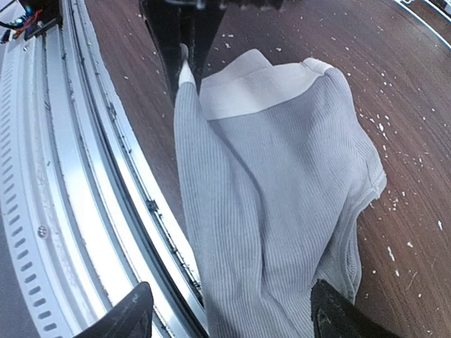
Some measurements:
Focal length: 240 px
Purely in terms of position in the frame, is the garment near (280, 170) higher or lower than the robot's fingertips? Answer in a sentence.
The garment near (280, 170) is higher in the frame.

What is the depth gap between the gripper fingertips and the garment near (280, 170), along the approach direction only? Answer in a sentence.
The along-axis distance from the fingertips to the garment works out to 8.6cm.

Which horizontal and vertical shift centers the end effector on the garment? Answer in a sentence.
To line the gripper up with the garment, it should move 3.4cm to the right and 2.0cm up.

